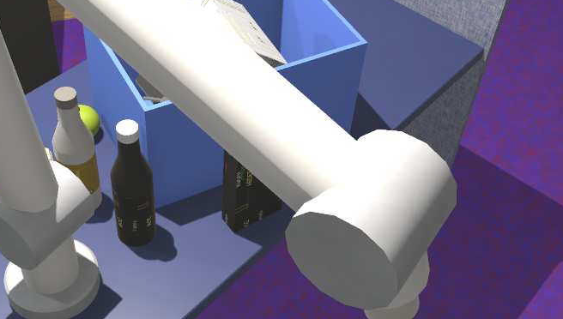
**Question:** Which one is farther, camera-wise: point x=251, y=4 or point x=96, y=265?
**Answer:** point x=251, y=4

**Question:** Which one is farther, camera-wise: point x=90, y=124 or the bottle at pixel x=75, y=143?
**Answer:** point x=90, y=124

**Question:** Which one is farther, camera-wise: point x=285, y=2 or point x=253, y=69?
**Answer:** point x=285, y=2

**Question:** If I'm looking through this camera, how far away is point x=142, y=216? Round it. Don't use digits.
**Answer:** one hundred seventeen centimetres

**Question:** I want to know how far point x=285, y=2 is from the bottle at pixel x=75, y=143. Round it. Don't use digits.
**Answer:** fifty centimetres

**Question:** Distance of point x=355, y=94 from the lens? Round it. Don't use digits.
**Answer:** one hundred thirty-four centimetres

